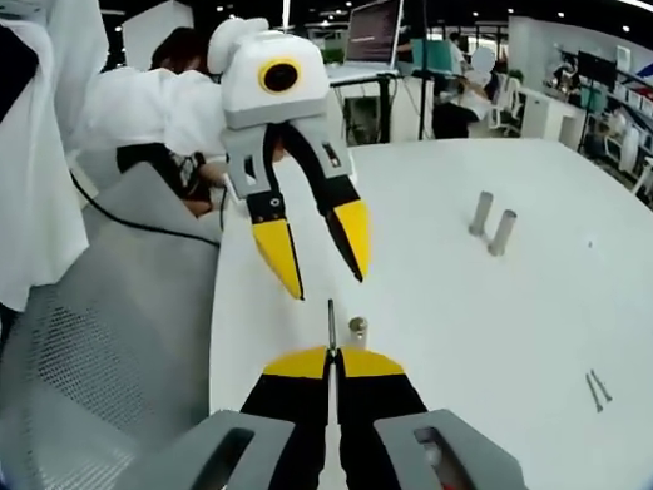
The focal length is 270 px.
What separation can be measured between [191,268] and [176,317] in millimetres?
74

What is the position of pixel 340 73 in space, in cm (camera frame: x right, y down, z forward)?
(4.4, -50.5, 66.6)

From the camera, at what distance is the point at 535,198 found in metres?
0.405

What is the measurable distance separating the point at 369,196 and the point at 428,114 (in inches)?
77.99

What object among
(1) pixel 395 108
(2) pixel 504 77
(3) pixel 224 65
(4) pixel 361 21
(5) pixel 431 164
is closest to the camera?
(3) pixel 224 65

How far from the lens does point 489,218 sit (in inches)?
14.51

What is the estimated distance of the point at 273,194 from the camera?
0.528 ft

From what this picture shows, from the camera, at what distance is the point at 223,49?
13.3 cm

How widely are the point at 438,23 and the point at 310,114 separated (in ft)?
6.791

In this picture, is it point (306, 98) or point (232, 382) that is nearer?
point (306, 98)

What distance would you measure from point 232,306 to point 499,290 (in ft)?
1.019

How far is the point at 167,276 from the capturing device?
10.58 inches

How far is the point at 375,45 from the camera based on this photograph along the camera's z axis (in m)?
0.629

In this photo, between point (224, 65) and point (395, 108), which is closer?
point (224, 65)

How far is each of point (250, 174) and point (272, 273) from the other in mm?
170

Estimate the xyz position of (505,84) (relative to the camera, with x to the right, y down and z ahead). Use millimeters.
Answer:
(2286, -1968, 2315)

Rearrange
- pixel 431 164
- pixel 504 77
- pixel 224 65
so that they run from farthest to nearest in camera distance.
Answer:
pixel 504 77, pixel 431 164, pixel 224 65

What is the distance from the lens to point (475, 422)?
160 mm

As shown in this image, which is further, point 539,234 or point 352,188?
point 539,234

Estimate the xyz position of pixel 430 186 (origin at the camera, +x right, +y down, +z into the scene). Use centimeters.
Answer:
(19.2, -10.6, 45.4)

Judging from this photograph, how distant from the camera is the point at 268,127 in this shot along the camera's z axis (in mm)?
182

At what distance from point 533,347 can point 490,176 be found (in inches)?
15.77

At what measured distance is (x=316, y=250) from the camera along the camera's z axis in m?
0.344
